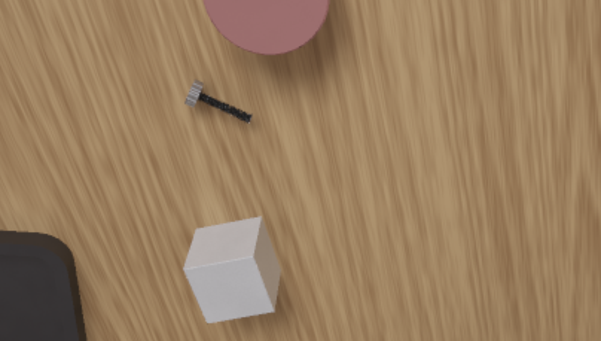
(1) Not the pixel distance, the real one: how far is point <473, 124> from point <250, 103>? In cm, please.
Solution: ~10.3 centimeters
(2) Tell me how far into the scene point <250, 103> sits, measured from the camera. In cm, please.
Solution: I'd say 37.4 centimeters.
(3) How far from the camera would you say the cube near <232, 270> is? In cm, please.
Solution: Roughly 37.9 centimeters from the viewpoint.
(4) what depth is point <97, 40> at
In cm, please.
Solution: Around 36.5 centimeters.
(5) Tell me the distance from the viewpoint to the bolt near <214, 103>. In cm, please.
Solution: Looks like 36.6 centimeters.
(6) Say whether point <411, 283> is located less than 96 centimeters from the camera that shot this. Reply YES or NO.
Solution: YES
